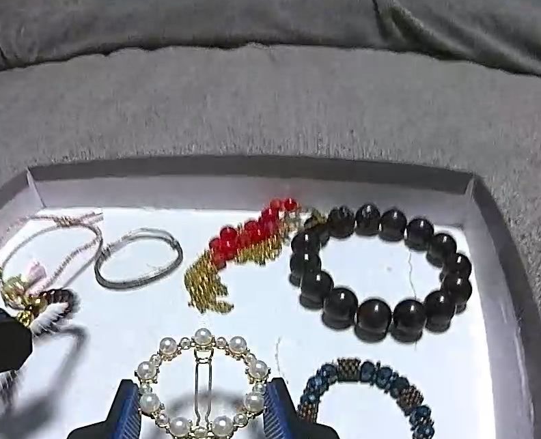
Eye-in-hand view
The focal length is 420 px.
**Question:** Using depth, how far is the surface at (492, 289) from the surface at (522, 272)?
(A) 0.025 m
(B) 0.052 m
(C) 0.107 m
(D) 0.222 m
**Answer:** (A) 0.025 m

**Question:** How far back from the lens is the surface at (522, 272)?
(A) 0.031 m
(B) 0.014 m
(C) 0.066 m
(D) 0.144 m
**Answer:** (D) 0.144 m

**Question:** Tell me if the surface at (492, 289) is beyond 0.08 m from the camera.
(A) Yes
(B) No
**Answer:** (A) Yes

**Question:** Depth reading at the surface at (372, 86)?
(A) 0.722 m
(B) 1.199 m
(C) 0.262 m
(D) 0.435 m
**Answer:** (D) 0.435 m

**Question:** Depth reading at the surface at (517, 44)?
(A) 0.835 m
(B) 0.511 m
**Answer:** (B) 0.511 m

**Question:** camera to the surface at (50, 115) distance pls
(A) 0.453 m
(B) 0.244 m
(C) 0.840 m
**Answer:** (A) 0.453 m

**Question:** is the surface at (330, 235) nearer to camera compared to the surface at (341, 353)
(A) No
(B) Yes
**Answer:** (A) No

